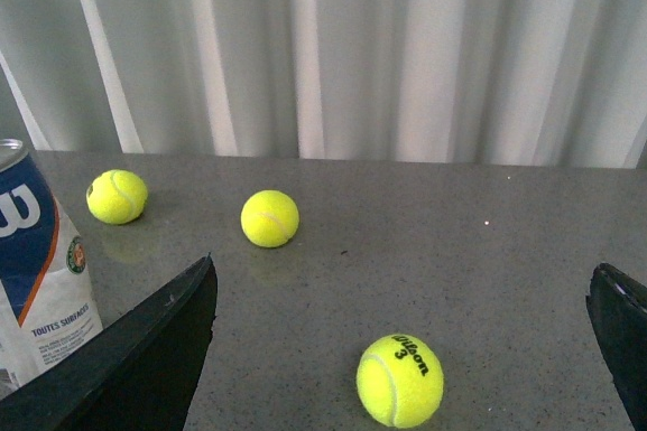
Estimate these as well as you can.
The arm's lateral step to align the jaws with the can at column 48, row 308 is 20cm left.
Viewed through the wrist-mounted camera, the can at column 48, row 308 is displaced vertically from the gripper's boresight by 14cm down.
